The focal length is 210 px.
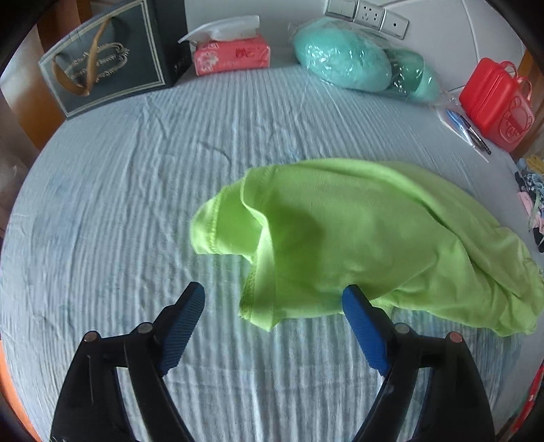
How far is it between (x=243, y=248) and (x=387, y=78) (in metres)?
0.315

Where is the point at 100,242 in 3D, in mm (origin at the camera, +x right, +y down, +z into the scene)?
(-156, 12, 144)

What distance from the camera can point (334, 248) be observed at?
0.133 m

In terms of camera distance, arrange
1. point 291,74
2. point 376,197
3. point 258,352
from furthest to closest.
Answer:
point 291,74
point 376,197
point 258,352

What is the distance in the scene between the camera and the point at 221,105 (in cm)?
22.1

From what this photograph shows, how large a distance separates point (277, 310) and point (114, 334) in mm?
133

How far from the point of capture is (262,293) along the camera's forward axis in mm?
119

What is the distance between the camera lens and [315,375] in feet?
0.383

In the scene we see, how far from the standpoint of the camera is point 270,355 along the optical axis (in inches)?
4.81

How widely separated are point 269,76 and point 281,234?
273 mm

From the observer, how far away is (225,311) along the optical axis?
133mm

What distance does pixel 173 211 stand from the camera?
0.160m

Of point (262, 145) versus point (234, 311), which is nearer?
point (234, 311)

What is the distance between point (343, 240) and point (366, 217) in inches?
0.98

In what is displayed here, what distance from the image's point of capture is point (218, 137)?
0.645ft

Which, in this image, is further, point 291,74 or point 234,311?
point 291,74

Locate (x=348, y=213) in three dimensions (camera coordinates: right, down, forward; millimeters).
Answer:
(54, -12, 139)

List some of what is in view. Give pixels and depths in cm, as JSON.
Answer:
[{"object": "green garment", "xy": [357, 238], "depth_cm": 13.4}, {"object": "striped bedsheet", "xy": [119, 203], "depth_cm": 16.1}]
